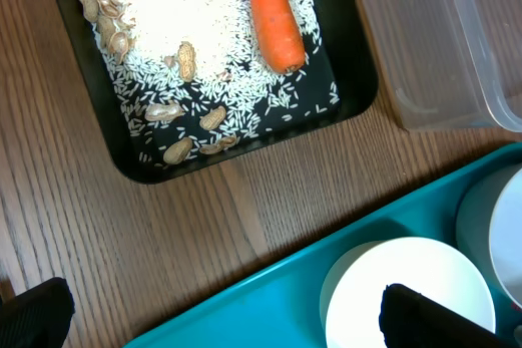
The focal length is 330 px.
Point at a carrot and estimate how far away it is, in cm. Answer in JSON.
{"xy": [277, 36], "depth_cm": 22.5}
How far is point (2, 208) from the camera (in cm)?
24.2
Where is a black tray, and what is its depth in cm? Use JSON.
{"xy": [131, 164], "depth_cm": 23.3}
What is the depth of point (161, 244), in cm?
25.3
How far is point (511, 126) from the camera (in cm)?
16.8
